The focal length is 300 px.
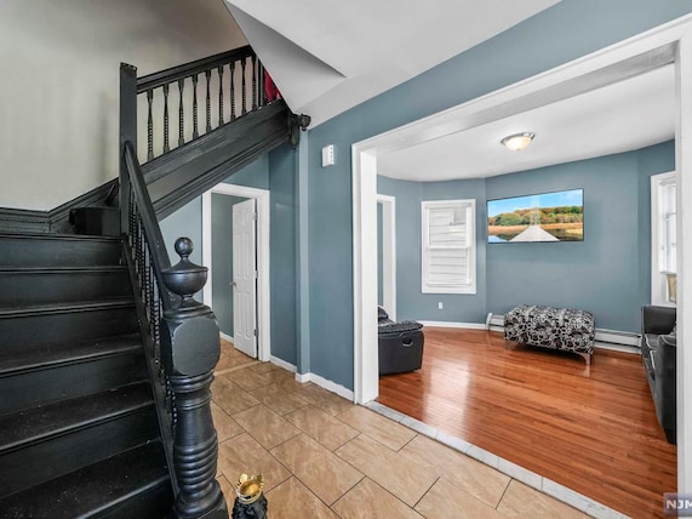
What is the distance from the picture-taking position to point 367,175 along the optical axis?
2.57 m

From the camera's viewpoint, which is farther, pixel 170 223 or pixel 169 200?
pixel 170 223

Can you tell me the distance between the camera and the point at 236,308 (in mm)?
3988

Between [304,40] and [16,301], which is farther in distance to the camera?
[304,40]

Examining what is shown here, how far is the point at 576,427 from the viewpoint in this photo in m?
2.31

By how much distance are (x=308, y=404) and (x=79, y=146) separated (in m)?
3.03

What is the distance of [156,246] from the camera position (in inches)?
42.1

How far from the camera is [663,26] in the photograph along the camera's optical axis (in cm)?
131

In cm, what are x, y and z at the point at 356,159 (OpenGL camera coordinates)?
(8, 85, -254)

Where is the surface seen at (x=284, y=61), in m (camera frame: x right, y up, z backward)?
(-0.47, 1.48, -2.20)

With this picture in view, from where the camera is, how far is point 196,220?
3185mm

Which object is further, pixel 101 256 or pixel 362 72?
pixel 362 72

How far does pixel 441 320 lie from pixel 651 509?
12.9 feet

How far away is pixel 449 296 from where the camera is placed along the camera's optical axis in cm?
547

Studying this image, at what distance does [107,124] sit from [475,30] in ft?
10.2

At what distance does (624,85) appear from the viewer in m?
2.51

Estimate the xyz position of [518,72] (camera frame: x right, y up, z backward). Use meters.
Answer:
(0.94, 1.03, -1.69)

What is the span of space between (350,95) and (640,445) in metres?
3.23

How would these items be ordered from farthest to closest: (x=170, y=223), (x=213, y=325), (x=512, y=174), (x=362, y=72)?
1. (x=512, y=174)
2. (x=170, y=223)
3. (x=362, y=72)
4. (x=213, y=325)

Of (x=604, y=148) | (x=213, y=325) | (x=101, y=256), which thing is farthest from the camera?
(x=604, y=148)

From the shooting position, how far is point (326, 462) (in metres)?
1.84

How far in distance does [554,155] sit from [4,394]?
5543 millimetres

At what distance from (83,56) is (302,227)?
244cm
